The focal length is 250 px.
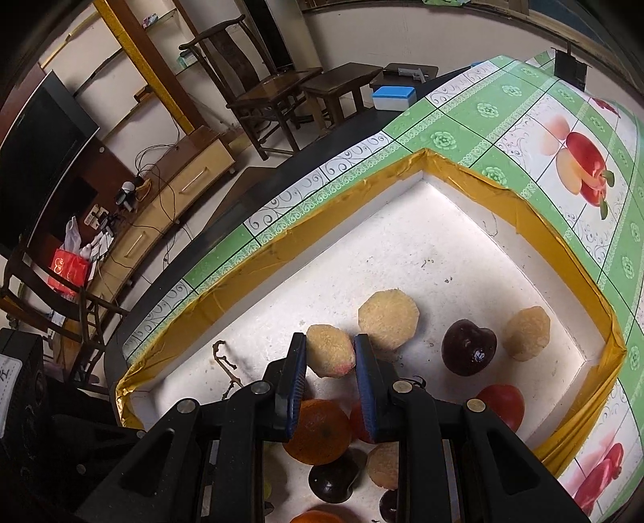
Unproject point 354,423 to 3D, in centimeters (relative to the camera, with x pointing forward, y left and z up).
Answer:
(10.3, -1.2, -7.0)

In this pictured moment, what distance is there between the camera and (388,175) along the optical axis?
138 mm

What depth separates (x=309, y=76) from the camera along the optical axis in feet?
3.28

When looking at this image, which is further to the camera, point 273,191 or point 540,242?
point 273,191

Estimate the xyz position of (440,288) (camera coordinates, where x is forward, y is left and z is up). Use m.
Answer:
(0.134, -0.065, -0.007)

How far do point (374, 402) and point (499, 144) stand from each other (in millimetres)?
207

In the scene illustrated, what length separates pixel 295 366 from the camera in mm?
92

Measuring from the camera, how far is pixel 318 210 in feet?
0.44

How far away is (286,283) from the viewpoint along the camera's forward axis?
6.27 inches

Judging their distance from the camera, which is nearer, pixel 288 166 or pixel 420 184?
pixel 420 184

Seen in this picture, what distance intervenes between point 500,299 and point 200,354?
0.666 ft

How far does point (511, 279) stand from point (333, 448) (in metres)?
0.14

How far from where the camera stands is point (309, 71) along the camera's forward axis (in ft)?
3.36

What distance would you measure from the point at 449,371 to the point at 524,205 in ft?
0.32

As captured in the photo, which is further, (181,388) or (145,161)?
(145,161)

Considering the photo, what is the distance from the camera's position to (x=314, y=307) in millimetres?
149

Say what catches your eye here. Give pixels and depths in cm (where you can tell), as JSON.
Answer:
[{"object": "dark cherry", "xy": [469, 353], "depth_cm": 10.0}, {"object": "table", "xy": [519, 108]}, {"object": "smooth red tomato-like fruit", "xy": [501, 406], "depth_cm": 8.3}]

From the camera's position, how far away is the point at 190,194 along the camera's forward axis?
1319 mm
